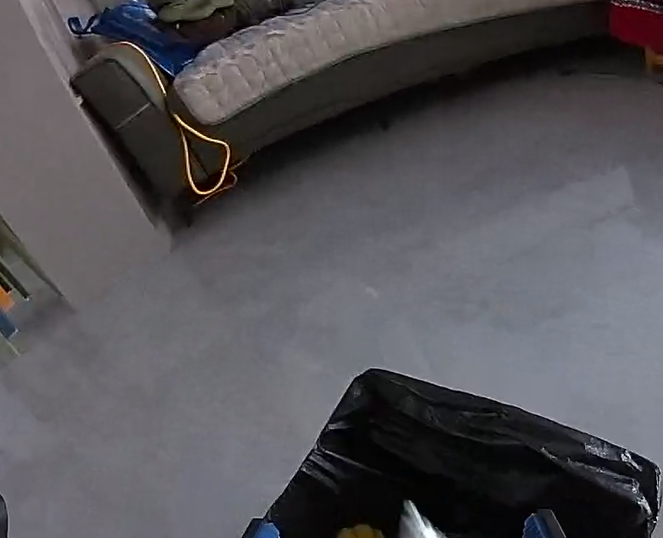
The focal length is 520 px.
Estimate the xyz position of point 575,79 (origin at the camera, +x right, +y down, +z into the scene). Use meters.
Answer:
(0.764, -0.675, 1.528)

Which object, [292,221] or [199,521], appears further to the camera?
[292,221]

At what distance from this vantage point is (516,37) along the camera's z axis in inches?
57.83

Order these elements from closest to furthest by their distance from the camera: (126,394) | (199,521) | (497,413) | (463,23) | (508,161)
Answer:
(497,413) < (199,521) < (126,394) < (508,161) < (463,23)

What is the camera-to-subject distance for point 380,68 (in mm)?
1444

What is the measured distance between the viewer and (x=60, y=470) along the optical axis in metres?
0.967

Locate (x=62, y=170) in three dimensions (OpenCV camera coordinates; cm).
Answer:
(-70.2, -29.1, 123.0)

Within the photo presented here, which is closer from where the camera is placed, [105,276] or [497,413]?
[497,413]

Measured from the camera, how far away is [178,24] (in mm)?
1490

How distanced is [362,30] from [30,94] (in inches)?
33.92

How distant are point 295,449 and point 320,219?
65.7cm

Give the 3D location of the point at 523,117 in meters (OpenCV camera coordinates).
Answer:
(0.531, -0.463, 1.406)

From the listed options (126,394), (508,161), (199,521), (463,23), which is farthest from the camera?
(463,23)

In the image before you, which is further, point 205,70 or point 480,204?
point 205,70

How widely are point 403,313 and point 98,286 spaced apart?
962 millimetres

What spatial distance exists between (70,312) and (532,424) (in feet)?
4.777

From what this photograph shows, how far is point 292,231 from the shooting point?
4.279 feet

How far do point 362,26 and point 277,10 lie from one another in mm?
441

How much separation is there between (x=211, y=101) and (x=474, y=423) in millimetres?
1138

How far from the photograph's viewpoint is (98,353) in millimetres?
1242

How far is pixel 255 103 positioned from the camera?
54.08 inches

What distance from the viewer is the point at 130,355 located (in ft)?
3.837

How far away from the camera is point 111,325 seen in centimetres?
131.2
